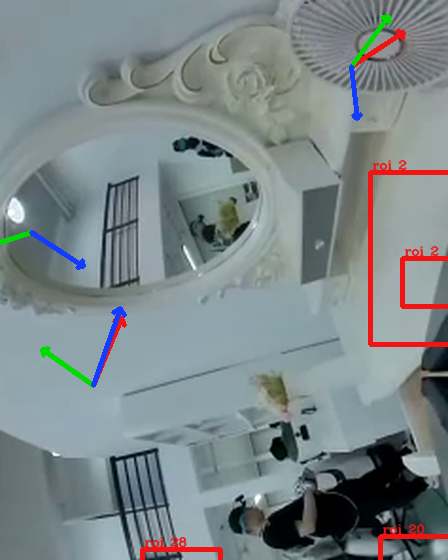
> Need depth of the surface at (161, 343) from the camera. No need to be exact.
1182 mm
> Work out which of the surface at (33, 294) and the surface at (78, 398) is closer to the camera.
the surface at (33, 294)
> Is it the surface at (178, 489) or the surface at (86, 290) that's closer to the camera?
the surface at (86, 290)
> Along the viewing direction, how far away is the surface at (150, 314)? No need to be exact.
1004 mm
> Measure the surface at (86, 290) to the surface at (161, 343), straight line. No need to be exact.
466 mm
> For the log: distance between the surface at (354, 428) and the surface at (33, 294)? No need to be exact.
1448 mm
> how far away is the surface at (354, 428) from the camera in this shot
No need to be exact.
1212 mm
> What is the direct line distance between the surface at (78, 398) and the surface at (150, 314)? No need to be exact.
913 mm
